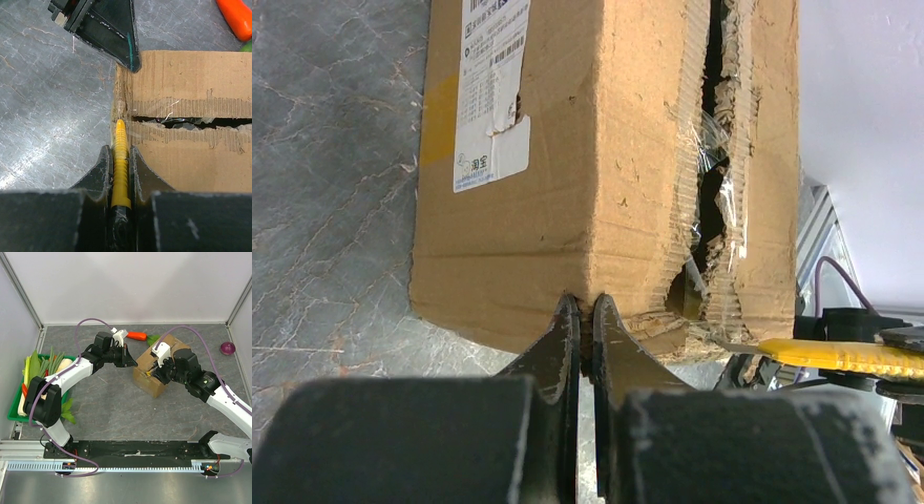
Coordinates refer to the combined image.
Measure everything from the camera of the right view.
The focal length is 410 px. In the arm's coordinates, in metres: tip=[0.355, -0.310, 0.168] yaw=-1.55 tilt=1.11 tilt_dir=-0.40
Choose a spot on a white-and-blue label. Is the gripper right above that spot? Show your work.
White-and-blue label: at (493, 94)
Spot straight below the gripper: (440, 299)
Offset right in the picture ~ -0.015 m (measured in the arm's xy plane; from this camera angle, the point appears right of the landing spot)
Offset up in the picture ~ 0.094 m
Picture right, in the arm's axes = (cos(yaw), sin(yaw)) = (cos(-1.55), sin(-1.55)) = (0.021, -1.000)
Picture up, in the arm's axes = (-sin(yaw), cos(yaw)) = (1.000, 0.021)
Move = offset right * picture right + offset up * picture up = -0.015 * (0.021, -1.000) + 0.094 * (1.000, 0.021) = (0.094, 0.017) m
New position = tip + move = (0.355, -0.310) + (0.094, 0.017) = (0.449, -0.293) m
Length of the move = sqrt(0.094**2 + 0.017**2) = 0.096 m
Lined up (within 0.02 m)? 0.096 >= 0.02, so no
